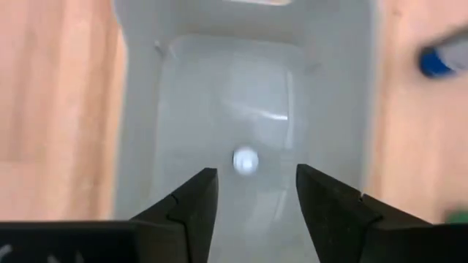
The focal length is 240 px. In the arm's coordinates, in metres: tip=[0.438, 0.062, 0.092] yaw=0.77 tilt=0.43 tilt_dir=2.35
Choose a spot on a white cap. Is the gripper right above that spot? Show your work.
White cap: pixel (246, 156)
Spot straight below the gripper: (252, 165)
Error right in the image ≈ -0.004 m
Error up in the image ≈ 0.006 m
Image right, in the arm's axes = (cos(yaw), sin(yaw)) = (cos(0.77), sin(0.77)) = (0.718, 0.696)
Image up, in the arm's axes = (-sin(yaw), cos(yaw)) = (-0.696, 0.718)
Move = error right · image right + error up · image up = -0.004 · (0.718, 0.696) + 0.006 · (-0.696, 0.718) = (-0.007, 0.002) m
Goal = tip + move = (0.438, 0.062) + (-0.007, 0.002) = (0.431, 0.064) m
Distance to move = √((-0.007)² + 0.002²) = 0.007 m
Lined up (within 0.02 m)? 0.007 < 0.02, so yes
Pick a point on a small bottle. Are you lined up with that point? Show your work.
Small bottle: pixel (444, 57)
Spot straight below the gripper: (252, 165)
Error right in the image ≈ 0.145 m
Error up in the image ≈ 0.079 m
Image right, in the arm's axes = (cos(yaw), sin(yaw)) = (cos(0.77), sin(0.77)) = (0.718, 0.696)
Image up, in the arm's axes = (-sin(yaw), cos(yaw)) = (-0.696, 0.718)
Move = error right · image right + error up · image up = 0.145 · (0.718, 0.696) + 0.079 · (-0.696, 0.718) = (0.049, 0.158) m
Goal = tip + move = (0.438, 0.062) + (0.049, 0.158) = (0.487, 0.220) m
Distance to move = √(0.049² + 0.158²) = 0.165 m
Lined up (within 0.02 m)? 0.165 ≥ 0.02, so no
